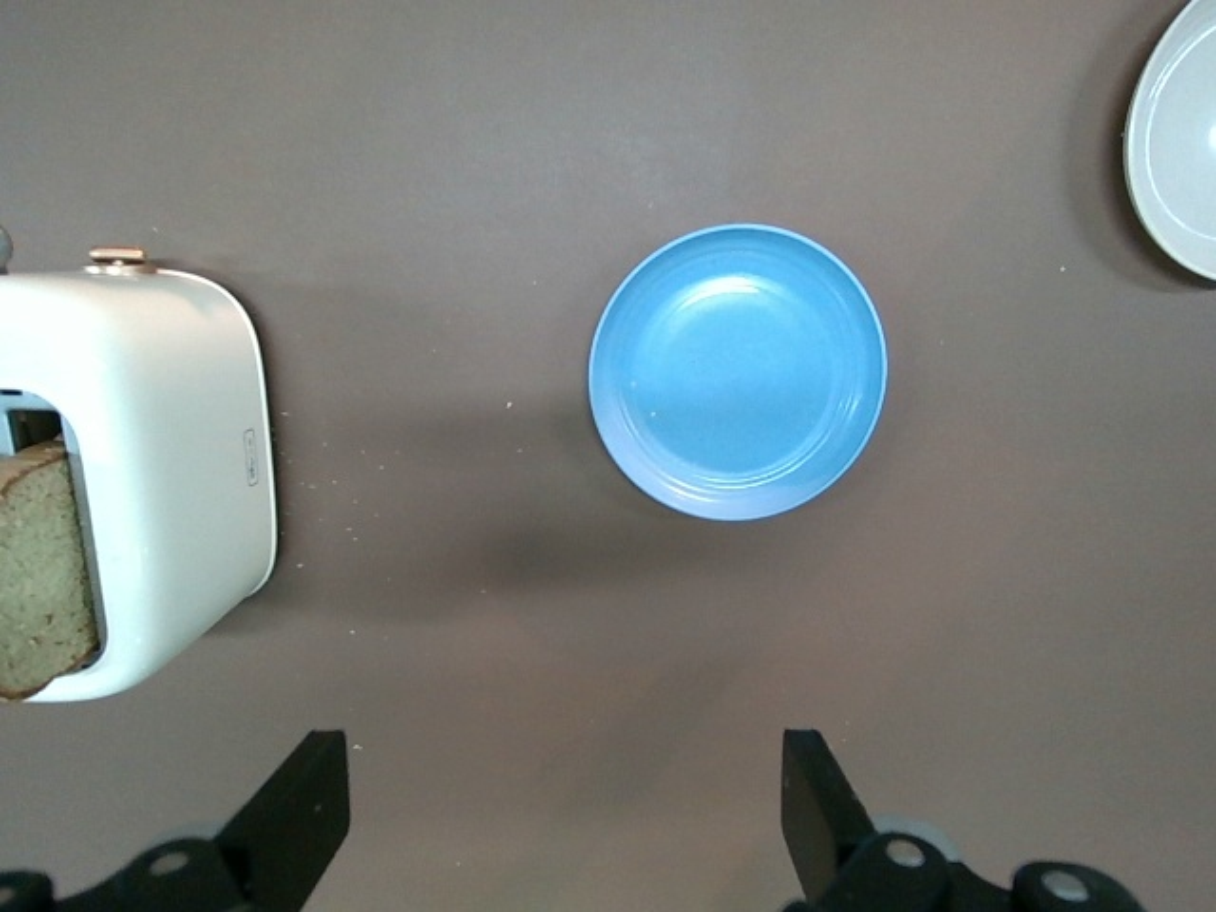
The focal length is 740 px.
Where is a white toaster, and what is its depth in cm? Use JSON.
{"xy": [141, 352], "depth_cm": 37.0}
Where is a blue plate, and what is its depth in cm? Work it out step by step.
Location: (741, 350)
Edges: (589, 372), (886, 372)
Size in the image = 886 - 589 = 297 px
Physical size: about 19.9 cm
Distance from the camera = focal length * physical size / size in the image = 740 * 19.9 / 297 = 49.6 cm
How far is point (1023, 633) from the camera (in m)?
0.57
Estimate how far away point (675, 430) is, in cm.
51.4
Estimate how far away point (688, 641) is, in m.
0.56
